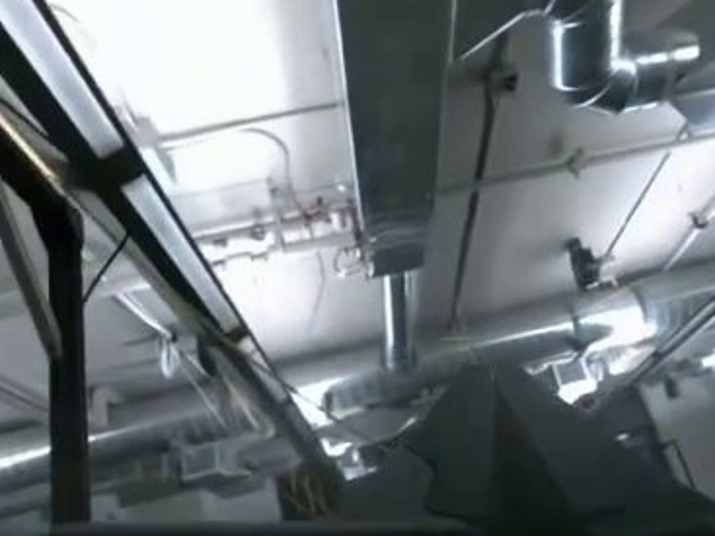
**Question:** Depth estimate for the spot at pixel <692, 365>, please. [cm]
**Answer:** It's roughly 464.3 centimetres from the lens.

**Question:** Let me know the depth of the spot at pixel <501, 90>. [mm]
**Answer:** About 2648 millimetres from the camera.

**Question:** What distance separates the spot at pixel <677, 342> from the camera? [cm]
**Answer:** About 458.2 centimetres from the camera.

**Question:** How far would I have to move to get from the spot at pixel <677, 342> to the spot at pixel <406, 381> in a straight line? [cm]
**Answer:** Looks like 212.5 centimetres.

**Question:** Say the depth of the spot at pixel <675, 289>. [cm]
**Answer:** Close to 465.7 centimetres.

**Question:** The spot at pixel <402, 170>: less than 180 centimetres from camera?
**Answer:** No.

